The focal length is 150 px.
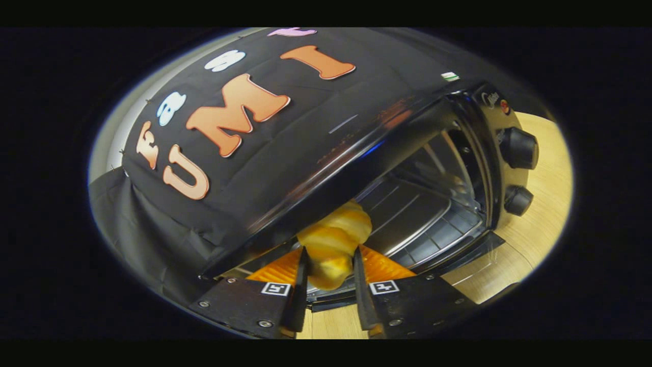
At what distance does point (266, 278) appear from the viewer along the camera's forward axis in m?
0.088

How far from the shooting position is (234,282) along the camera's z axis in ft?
0.225

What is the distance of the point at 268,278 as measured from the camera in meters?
0.088

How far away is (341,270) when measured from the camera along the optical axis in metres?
0.108

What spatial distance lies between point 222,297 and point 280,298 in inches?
1.42

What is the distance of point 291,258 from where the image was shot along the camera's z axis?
0.395ft

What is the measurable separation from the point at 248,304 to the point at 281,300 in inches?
0.75

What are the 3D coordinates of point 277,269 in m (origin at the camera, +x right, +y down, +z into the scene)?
(-0.024, 0.056, 0.101)

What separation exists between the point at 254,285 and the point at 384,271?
0.304 feet

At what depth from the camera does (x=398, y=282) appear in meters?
0.061

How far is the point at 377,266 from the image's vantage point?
91 mm

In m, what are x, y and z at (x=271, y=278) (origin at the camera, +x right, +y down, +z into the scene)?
(-0.027, 0.059, 0.090)

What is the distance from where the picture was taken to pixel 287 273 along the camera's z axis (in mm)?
96

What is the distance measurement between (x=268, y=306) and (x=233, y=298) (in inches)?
0.85
